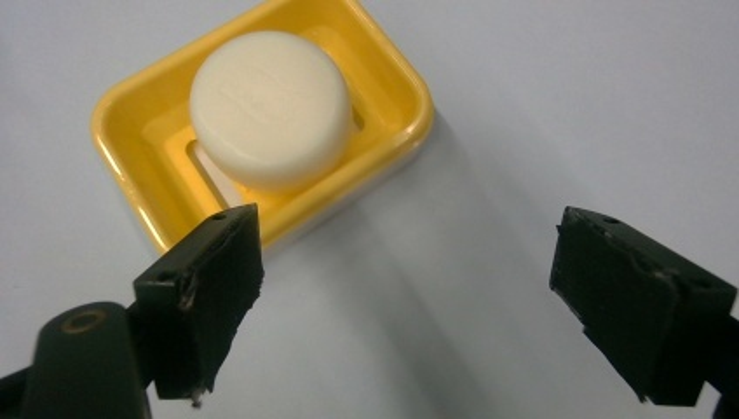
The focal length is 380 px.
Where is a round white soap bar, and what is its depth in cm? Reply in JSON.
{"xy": [271, 105], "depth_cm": 14.8}
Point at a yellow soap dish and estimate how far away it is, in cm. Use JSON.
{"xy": [122, 149], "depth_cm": 16.0}
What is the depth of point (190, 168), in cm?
17.8
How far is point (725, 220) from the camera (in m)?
0.196
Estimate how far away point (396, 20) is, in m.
0.215
